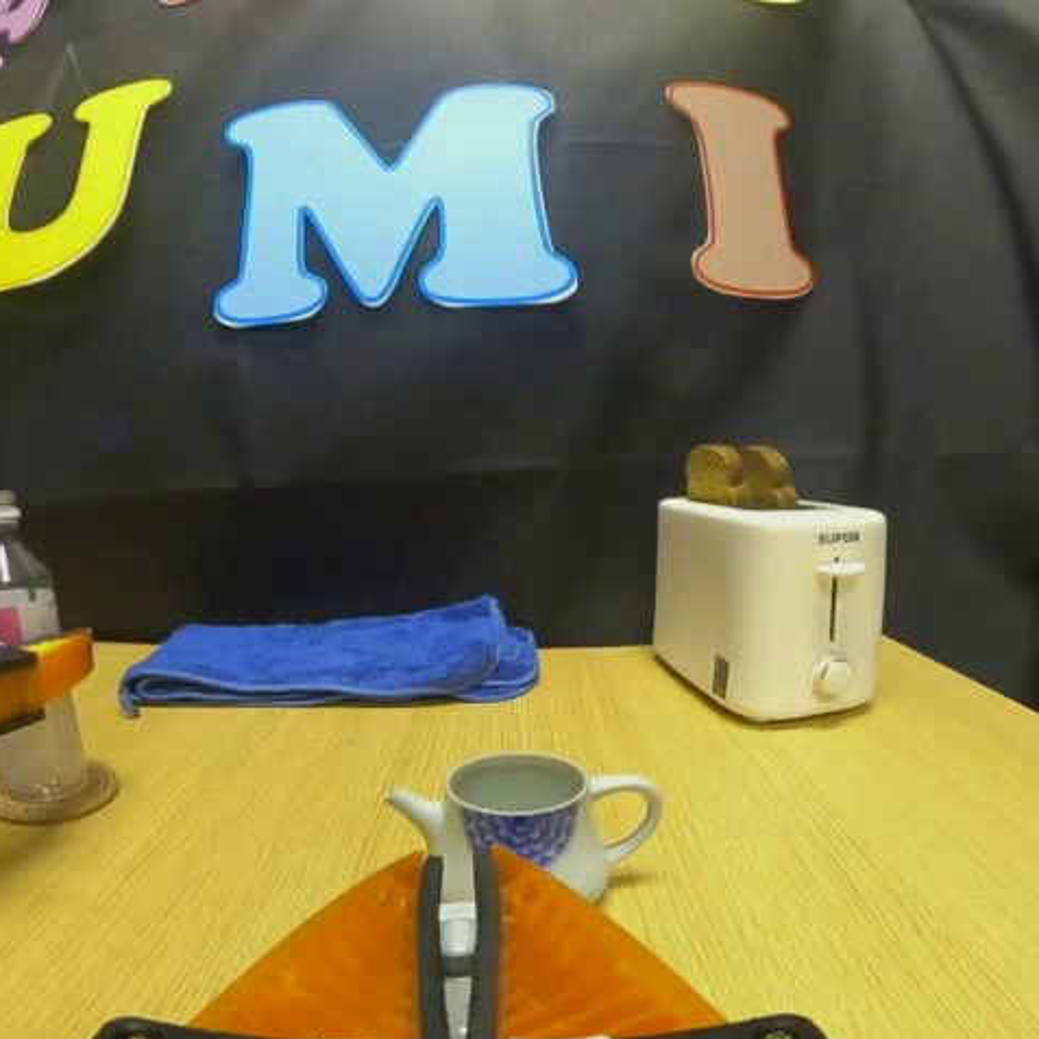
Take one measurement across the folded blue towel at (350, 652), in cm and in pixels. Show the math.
Actual size ≈ 34.7 cm
Opposite edges: (143, 659), (537, 647)
Apparent size = √((537 - 143)² + (659 - 647)²) = 394 px
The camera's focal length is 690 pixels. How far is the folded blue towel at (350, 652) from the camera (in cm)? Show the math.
Depth = focal length × actual size / apparent size = 690 × 34.7 / 394 = 60.8 cm
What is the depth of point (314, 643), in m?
0.605
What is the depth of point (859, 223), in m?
0.610
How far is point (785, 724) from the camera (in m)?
0.444
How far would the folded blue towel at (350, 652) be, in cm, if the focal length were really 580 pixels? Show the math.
Depth = focal length × actual size / apparent size = 580 × 34.7 / 394 = 51.1 cm
